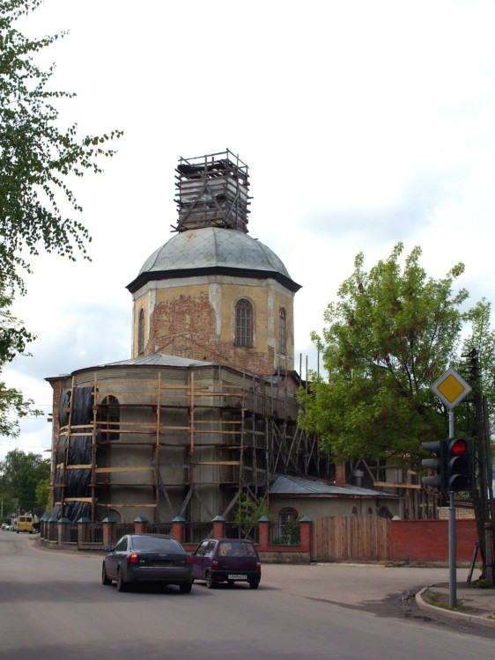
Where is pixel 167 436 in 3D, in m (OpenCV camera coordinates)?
(-3.69, 4.92, 39.31)

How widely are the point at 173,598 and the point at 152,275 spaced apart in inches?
1242

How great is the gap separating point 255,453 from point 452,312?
68.7ft

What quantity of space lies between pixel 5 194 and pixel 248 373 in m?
28.9

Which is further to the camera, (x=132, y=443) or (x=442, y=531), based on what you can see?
(x=132, y=443)

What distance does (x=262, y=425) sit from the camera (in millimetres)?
42938

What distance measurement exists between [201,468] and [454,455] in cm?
2529

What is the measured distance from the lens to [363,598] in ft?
59.2

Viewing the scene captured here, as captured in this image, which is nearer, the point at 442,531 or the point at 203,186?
the point at 442,531

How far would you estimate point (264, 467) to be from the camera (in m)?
42.8

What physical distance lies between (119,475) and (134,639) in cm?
2828

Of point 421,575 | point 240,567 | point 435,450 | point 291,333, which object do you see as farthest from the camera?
point 291,333

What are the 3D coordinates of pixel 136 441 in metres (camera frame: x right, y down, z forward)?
(-5.09, 5.13, 39.03)

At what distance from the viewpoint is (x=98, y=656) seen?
31.1 ft

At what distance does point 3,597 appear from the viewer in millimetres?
16312

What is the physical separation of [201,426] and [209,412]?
2.48ft

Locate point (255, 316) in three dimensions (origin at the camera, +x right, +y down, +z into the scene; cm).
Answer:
(45, -74, 4575)

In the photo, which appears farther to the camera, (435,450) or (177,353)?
(177,353)

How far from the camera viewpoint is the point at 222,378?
40.6 meters

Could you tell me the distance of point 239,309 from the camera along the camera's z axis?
45.8m

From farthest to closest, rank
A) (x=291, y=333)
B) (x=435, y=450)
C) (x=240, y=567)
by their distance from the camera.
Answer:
(x=291, y=333) > (x=240, y=567) > (x=435, y=450)

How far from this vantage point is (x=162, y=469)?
3884cm

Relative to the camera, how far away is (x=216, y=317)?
1772 inches
